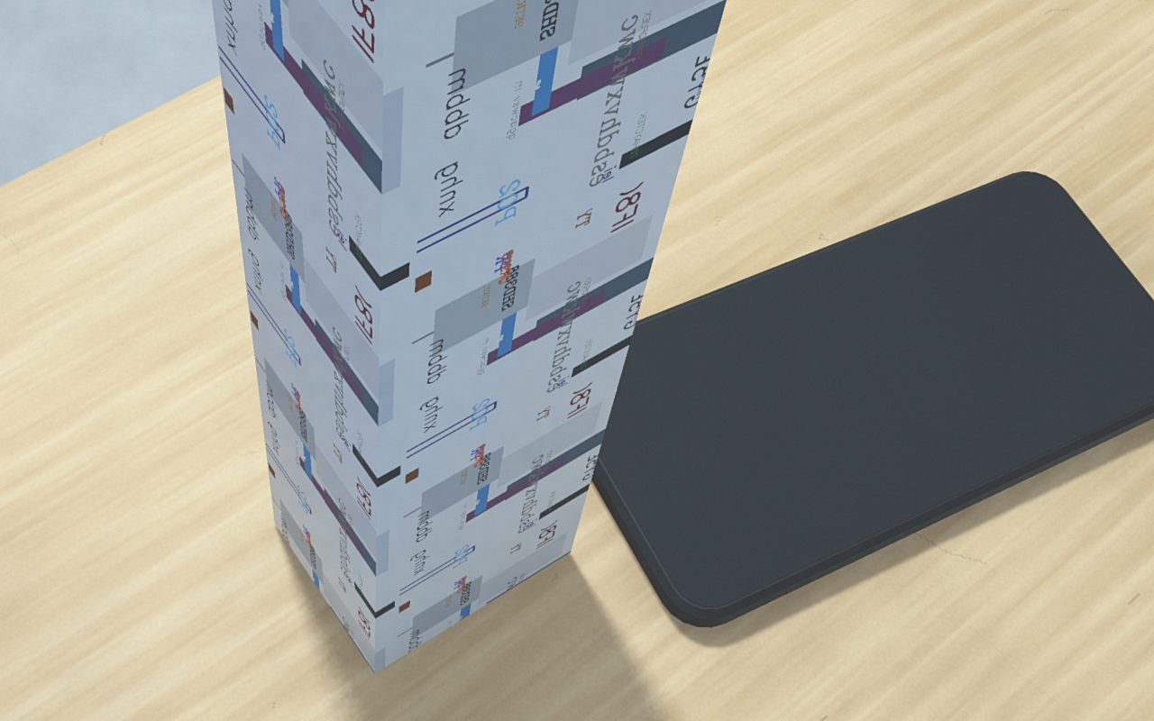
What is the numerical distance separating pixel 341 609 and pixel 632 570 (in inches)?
2.50

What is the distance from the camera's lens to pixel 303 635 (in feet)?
1.032

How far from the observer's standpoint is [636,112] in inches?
7.70

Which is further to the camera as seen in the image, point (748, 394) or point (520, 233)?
point (748, 394)

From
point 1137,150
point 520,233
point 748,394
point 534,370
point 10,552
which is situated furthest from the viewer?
point 1137,150

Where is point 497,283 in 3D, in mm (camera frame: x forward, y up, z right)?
(209, 10, -11)

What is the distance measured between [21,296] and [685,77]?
207mm

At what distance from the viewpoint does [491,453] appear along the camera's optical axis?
10.11 inches

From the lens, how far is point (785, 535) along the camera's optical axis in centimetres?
33.0

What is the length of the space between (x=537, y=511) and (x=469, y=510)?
2.7 centimetres

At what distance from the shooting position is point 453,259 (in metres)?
0.196

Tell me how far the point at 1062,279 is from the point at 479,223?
0.735 ft

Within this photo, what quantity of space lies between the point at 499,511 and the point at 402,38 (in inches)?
5.56

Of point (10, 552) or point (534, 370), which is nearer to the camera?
point (534, 370)

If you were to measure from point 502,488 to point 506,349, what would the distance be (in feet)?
0.171

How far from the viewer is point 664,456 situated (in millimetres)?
337

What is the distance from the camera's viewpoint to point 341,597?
30.3cm

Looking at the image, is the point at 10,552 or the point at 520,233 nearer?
the point at 520,233

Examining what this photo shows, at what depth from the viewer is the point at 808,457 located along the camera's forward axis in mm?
341

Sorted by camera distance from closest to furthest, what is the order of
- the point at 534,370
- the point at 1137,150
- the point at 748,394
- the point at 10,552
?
the point at 534,370, the point at 10,552, the point at 748,394, the point at 1137,150

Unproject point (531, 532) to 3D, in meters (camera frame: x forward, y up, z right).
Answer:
(0.303, -0.034, -0.009)

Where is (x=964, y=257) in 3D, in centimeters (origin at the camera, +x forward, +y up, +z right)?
(37.5, 2.5, 9.5)

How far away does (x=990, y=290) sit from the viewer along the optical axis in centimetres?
37.0
